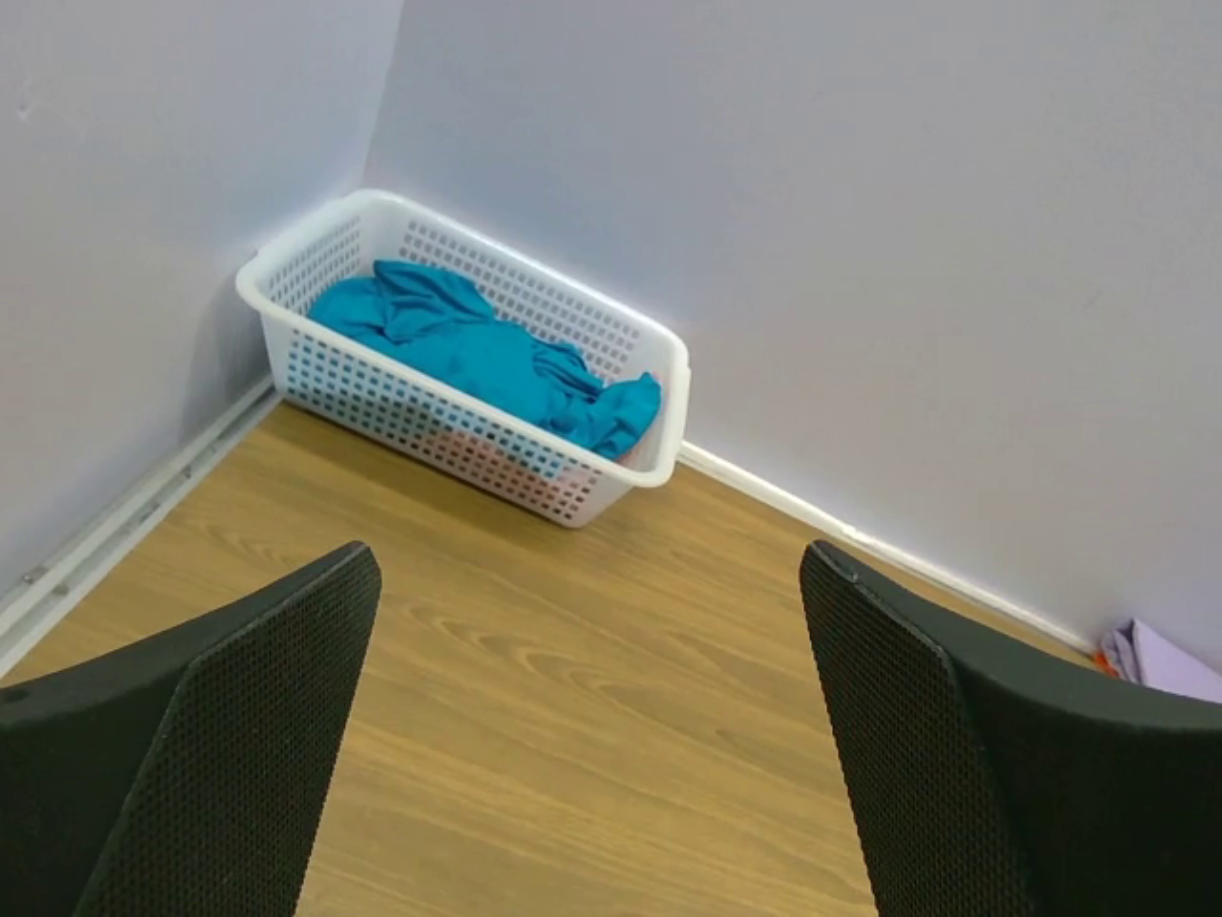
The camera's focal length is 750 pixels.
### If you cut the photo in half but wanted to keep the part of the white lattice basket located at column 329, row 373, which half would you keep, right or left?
Left

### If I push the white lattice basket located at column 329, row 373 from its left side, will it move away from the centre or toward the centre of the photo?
Toward the centre

